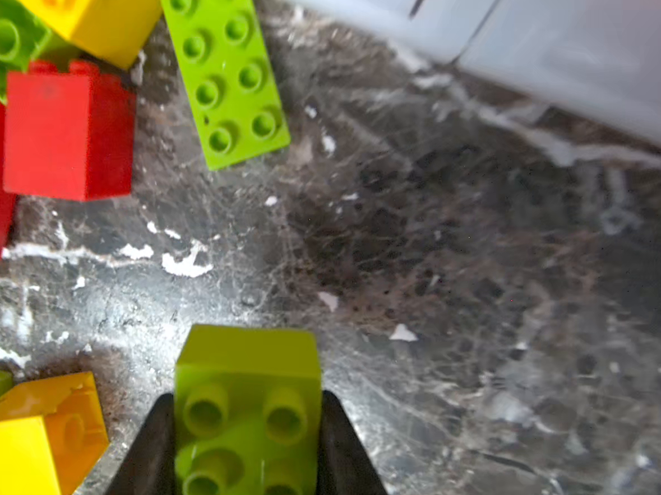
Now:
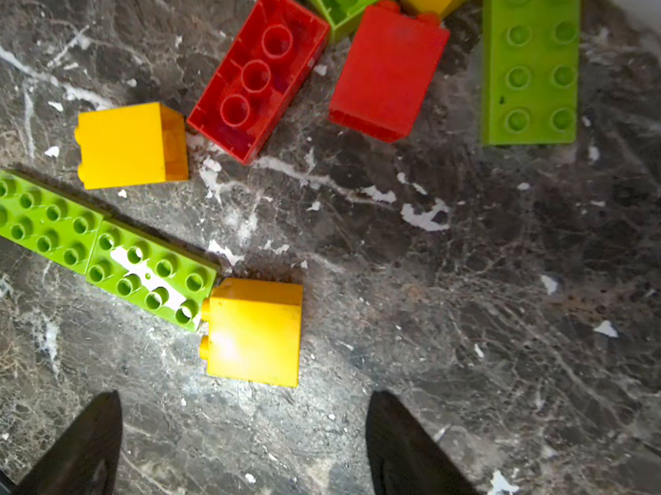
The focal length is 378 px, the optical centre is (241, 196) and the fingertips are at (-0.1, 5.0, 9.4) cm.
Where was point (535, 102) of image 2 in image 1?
[233, 113]
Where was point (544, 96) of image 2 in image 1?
[238, 105]
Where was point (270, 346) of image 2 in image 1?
[24, 468]
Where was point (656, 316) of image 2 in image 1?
[449, 304]
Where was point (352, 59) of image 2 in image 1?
[10, 134]
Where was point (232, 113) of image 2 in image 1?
out of view
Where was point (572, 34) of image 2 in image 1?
[242, 31]
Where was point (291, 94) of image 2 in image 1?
out of view
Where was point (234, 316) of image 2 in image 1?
out of view
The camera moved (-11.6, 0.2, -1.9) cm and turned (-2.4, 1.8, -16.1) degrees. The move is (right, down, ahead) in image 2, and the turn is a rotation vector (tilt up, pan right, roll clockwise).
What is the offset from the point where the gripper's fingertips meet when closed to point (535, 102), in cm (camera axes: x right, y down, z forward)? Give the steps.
Same point in image 1: (233, 113)
Lens distortion: small
With the camera's turn undone = (233, 113) rotated by (2.4, -1.8, 16.1) degrees = (247, 96)
Parallax in x = 247 − 535 = -288 px
Pixels from centre = 247 − 241 = 6 px
Depth = (focal length × move right − pixels from centre × move ahead) / parallax = (378 × (-11.6) − 6 × (-1.9)) / (-288) = (-4384.8 − (-11.4)) / (-288) = -4373.4 / (-288) = 15.2 cm
Right of the camera ≈ 11.9 cm
Down from the camera ≈ -3.6 cm
From the fingertips = (right, down, depth) − fingertips = (11.9, -3.6, 15.2) − (-0.1, 5.0, 9.4) = (12.0, -8.6, 5.8) cm
Between the fingers? no
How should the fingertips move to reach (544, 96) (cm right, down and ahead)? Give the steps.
Same point in image 1: (238, 105)
Lens distortion: small
With the camera's turn undone = (238, 105) rotated by (2.4, -1.8, 16.1) degrees = (254, 89)
Parallax in x = 254 − 544 = -290 px
Pixels from centre = 254 − 241 = 13 px
Depth = (focal length × move right − pixels from centre × move ahead) / parallax = (378 × (-11.6) − 13 × (-1.9)) / (-290) = (-4384.8 − (-24.7)) / (-290) = -4360.1 / (-290) = 15.0 cm
Right of the camera ≈ 12.1 cm
Down from the camera ≈ -3.8 cm
From the fingertips = (right, down, depth) − fingertips = (12.1, -3.8, 15.0) − (-0.1, 5.0, 9.4) = (12.2, -8.8, 5.6) cm
Between the fingers? no
